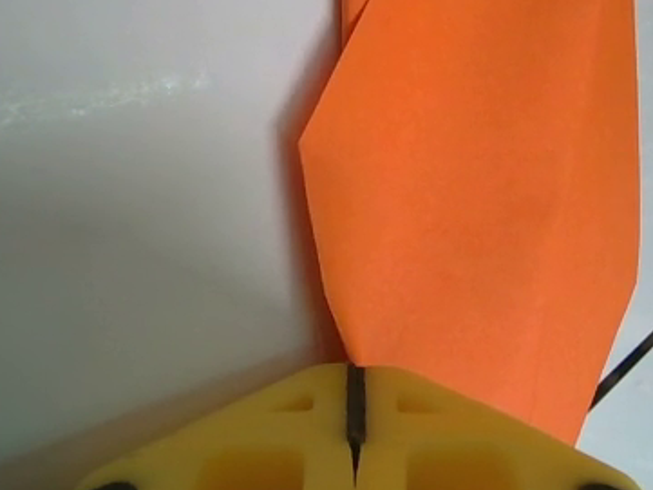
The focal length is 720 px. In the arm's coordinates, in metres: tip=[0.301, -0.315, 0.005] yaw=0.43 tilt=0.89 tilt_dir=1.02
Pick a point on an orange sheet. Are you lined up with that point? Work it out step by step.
Orange sheet: pixel (471, 136)
Going straight down, the gripper lands at: (329, 392)
Error right in the picture ≈ 0.025 m
Error up in the picture ≈ 0.035 m
Picture right, in the arm's axes = (cos(yaw), sin(yaw)) = (cos(0.43), sin(0.43)) = (0.909, 0.417)
Picture up, in the arm's axes = (-sin(yaw), cos(yaw)) = (-0.417, 0.909)
Move = error right × picture right + error up × picture up = 0.025 × (0.909, 0.417) + 0.035 × (-0.417, 0.909) = (0.008, 0.042) m
Goal = tip + move = (0.301, -0.315) + (0.008, 0.042) = (0.309, -0.273) m
Distance to move = √(0.008² + 0.042²) = 0.043 m
Lined up (within 0.02 m)? 0.043 ≥ 0.02, so no
